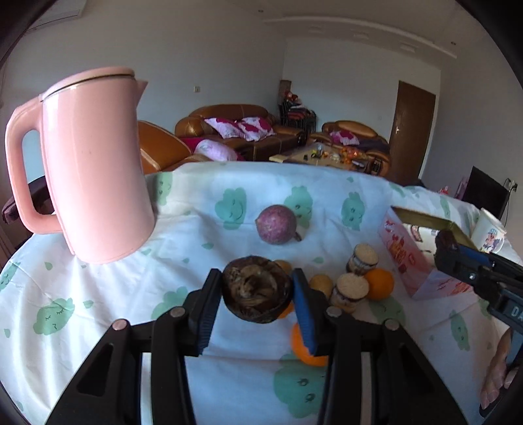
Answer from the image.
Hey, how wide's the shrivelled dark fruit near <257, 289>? 4.1cm
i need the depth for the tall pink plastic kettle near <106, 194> 16.6cm
